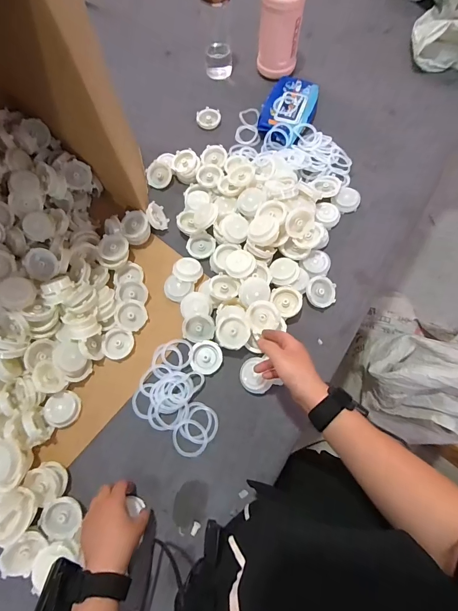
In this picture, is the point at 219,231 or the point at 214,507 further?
the point at 219,231

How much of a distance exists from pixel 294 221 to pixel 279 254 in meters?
0.069

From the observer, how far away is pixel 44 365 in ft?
1.784

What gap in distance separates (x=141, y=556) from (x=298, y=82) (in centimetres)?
102.8

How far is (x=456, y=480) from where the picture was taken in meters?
1.189

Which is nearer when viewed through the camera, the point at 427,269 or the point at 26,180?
the point at 26,180

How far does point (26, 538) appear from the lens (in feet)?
1.513

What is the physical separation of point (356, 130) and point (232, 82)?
36.0cm

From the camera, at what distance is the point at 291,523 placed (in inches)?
13.20

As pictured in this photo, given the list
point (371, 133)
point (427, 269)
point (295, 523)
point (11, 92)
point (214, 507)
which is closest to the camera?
point (295, 523)

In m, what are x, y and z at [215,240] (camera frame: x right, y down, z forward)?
(-0.029, -0.137, 0.665)

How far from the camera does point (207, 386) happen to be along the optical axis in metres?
0.580

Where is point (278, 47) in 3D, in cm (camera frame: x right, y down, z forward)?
(11.9, -62.5, 75.8)

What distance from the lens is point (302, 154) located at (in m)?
0.715

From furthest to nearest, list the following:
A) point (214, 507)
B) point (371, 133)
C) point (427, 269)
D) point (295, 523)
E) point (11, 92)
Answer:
point (427, 269)
point (371, 133)
point (11, 92)
point (214, 507)
point (295, 523)

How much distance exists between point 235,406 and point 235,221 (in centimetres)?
34.0

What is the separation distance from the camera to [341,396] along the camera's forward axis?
1.316 ft

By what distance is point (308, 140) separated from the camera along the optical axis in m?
0.739

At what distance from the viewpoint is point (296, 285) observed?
0.619 m

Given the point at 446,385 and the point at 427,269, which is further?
the point at 427,269

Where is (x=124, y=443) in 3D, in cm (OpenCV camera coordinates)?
(-17.8, 23.3, 55.5)

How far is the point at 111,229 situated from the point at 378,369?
66.1cm

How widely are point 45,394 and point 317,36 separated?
1573 millimetres
